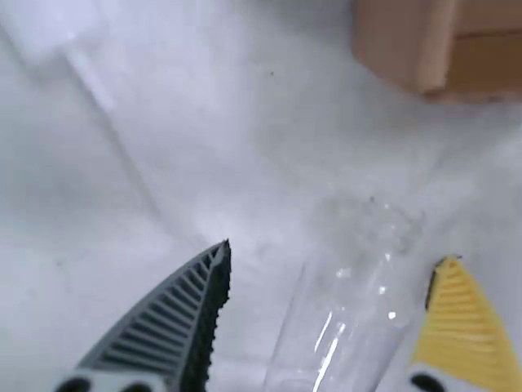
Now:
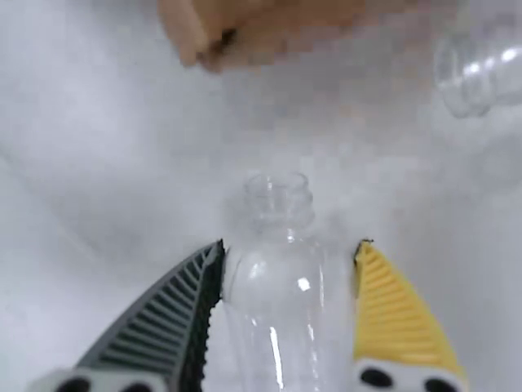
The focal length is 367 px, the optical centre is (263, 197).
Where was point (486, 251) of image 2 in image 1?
[495, 300]
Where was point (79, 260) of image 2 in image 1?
[138, 222]
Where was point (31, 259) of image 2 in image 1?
[89, 209]
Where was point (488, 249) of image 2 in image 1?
[498, 299]
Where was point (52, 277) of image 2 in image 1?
[103, 231]
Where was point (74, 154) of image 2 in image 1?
[179, 123]
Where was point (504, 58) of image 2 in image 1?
out of view
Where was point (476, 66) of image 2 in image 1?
out of view
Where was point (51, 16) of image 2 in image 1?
out of view
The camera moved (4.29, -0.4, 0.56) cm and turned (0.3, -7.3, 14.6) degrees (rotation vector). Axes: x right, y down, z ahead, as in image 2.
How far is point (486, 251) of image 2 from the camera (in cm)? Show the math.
Same point in image 1: (495, 300)
Lens distortion: small
Corrected for the turn = (495, 300) rotated by (-0.3, 7.3, -14.6) degrees = (588, 238)
Parallax in x = 588 - 486 = 102 px
Pixels from centre = 588 - 263 = 325 px
Depth = (focal length × move right - pixels from centre × move ahead) / parallax = (367 × 4.29 - 325 × 0.56) / 102 = (1574.43 - 182) / 102 = 1392.43 / 102 = 13.7 cm
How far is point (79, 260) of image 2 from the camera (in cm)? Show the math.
Same point in image 1: (138, 222)
Lens distortion: small
Corrected for the turn = (138, 222) rotated by (-0.3, 7.3, -14.6) degrees = (198, 247)
Parallax in x = 198 - 79 = 119 px
Pixels from centre = 198 - 263 = -65 px
Depth = (focal length × move right - pixels from centre × move ahead) / parallax = (367 × 4.29 - (-65) × 0.56) / 119 = (1574.43 - (-36.4)) / 119 = 1610.83 / 119 = 13.5 cm
